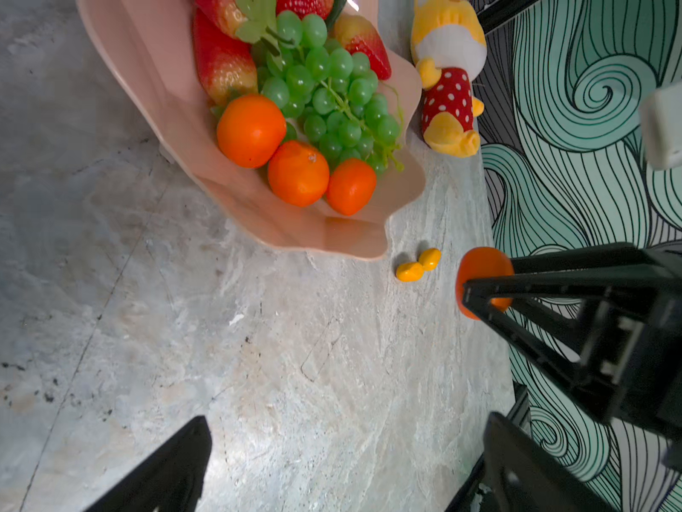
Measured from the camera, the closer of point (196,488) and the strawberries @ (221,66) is point (196,488).
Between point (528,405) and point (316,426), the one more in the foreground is point (316,426).
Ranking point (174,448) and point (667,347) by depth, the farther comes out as point (667,347).
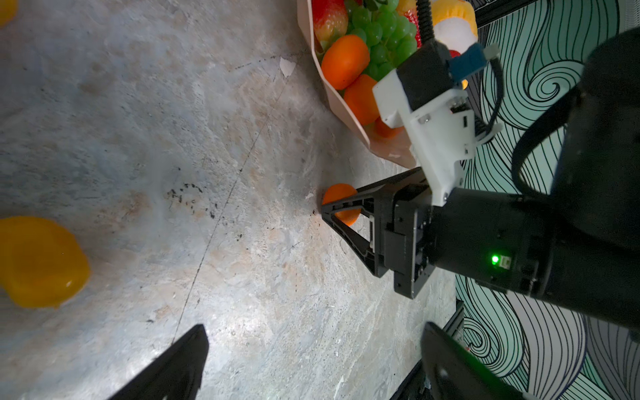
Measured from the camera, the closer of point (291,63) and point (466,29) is point (291,63).
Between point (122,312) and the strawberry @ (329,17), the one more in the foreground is point (122,312).
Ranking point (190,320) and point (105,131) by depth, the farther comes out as point (190,320).
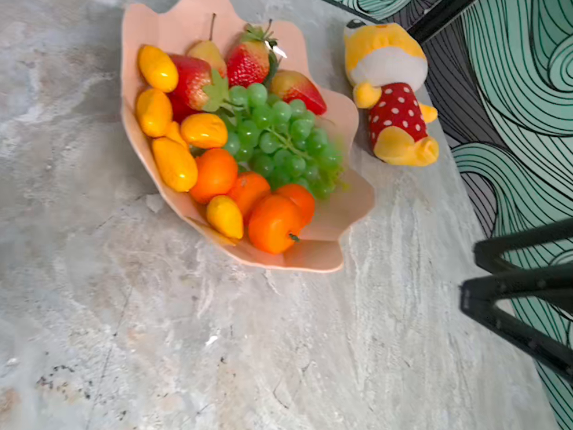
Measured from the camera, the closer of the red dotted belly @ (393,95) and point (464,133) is the red dotted belly @ (393,95).
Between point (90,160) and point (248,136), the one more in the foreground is point (90,160).
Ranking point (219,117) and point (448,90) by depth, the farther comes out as point (448,90).
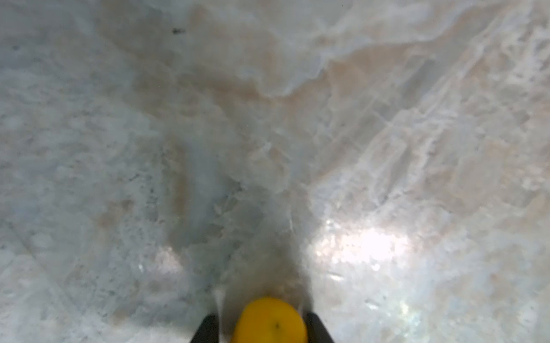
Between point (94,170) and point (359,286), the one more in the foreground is point (94,170).
